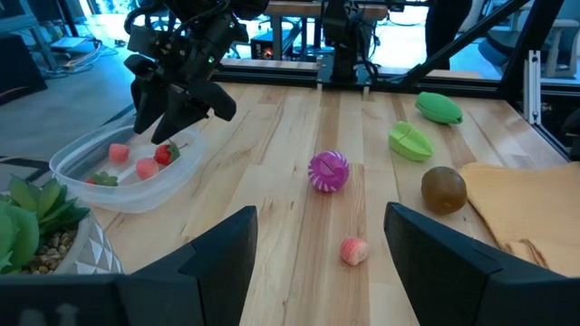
Operator: Sliding the pink striped ball straight sideways in the image until it meets the red strawberry near (161, 153), which direction would it travel: left or right?
Robot: left
Operator: If the photo were cut along a vertical line running between the pink striped ball and the red strawberry near (161, 153), which piece would hold the red strawberry near (161, 153), the left or right one?
Robot: left
Operator: If the goal is to get the tupperware nearer the photo's vertical midline, should I tap its left or right side?
Robot: left
